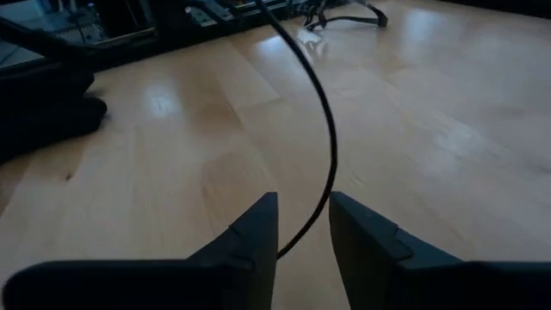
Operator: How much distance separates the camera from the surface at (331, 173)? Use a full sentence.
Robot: Looking through the camera, the surface at (331, 173) is about 16 cm away.
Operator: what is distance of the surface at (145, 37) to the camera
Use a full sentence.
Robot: The surface at (145, 37) lies at roughly 40 cm from the camera.
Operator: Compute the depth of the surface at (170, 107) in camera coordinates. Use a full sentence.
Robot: In camera coordinates, the surface at (170, 107) has a depth of 27 cm.
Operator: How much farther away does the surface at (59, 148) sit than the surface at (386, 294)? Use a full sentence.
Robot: Subtracting the depth of the surface at (386, 294) from that of the surface at (59, 148) gives 18 cm.
